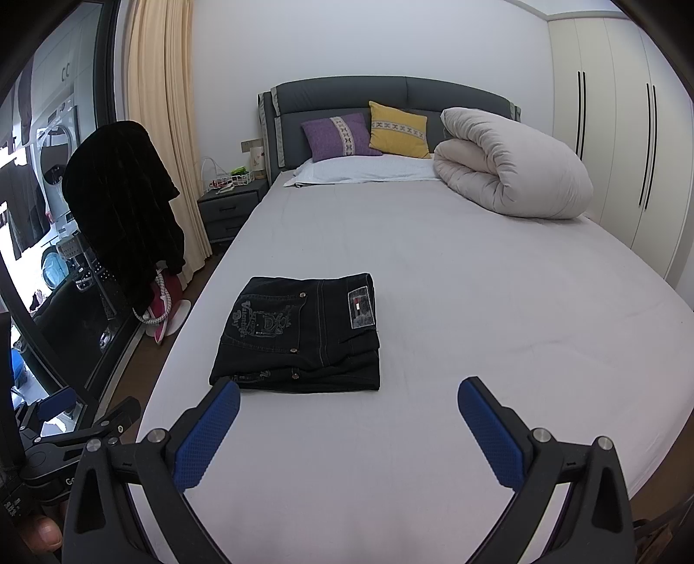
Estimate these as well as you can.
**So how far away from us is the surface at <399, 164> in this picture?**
Somewhere near 52.9 inches.

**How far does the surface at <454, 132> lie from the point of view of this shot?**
I'd say 41.9 inches.

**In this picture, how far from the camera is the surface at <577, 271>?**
Estimated at 22.7 inches.

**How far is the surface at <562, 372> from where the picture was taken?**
It's 13.1 inches away.

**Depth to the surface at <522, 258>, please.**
Estimated at 24.8 inches.

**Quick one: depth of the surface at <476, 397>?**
I'd say 3.7 inches.

